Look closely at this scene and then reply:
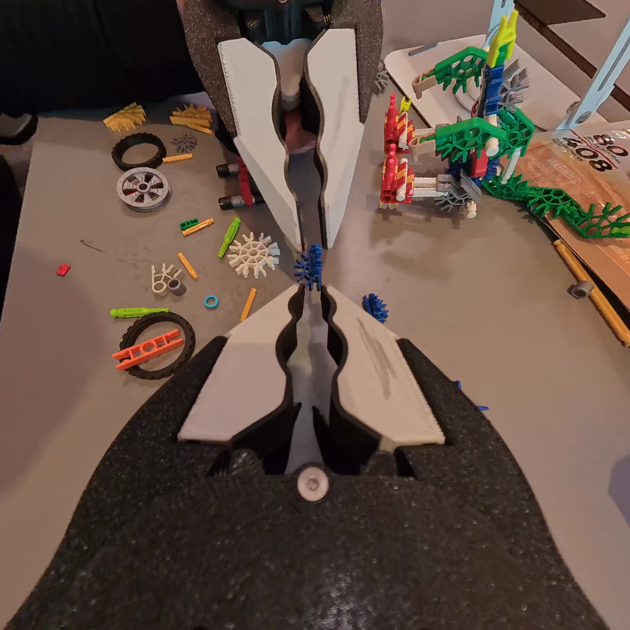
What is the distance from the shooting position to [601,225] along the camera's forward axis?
0.619 ft

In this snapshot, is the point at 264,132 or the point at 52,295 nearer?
the point at 264,132

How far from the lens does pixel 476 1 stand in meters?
0.363

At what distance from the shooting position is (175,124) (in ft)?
0.851

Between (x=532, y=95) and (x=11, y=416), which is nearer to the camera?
(x=11, y=416)

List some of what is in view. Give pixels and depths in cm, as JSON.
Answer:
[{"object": "white snowflake", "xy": [254, 254], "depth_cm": 20.3}, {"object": "colourful rod-and-connector model", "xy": [477, 146], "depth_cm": 15.5}, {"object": "grey wheel", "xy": [143, 189], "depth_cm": 22.1}, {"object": "printed bag", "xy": [579, 177], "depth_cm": 21.5}]

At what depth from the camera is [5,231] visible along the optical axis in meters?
0.247

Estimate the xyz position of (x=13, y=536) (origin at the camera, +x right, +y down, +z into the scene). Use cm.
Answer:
(-15.3, 11.3, 13.4)

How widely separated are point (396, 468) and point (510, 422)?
0.144m

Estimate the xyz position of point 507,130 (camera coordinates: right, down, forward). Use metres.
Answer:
(0.127, -0.121, 0.174)

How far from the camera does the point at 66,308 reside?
184 millimetres

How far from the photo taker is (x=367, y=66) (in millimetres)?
131

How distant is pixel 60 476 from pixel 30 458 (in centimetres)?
2.2

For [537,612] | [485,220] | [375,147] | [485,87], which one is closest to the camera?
[537,612]

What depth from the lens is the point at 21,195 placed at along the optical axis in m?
0.297

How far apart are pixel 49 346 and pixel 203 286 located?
0.104m

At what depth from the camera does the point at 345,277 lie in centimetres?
19.6

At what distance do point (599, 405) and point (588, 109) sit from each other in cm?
24.8
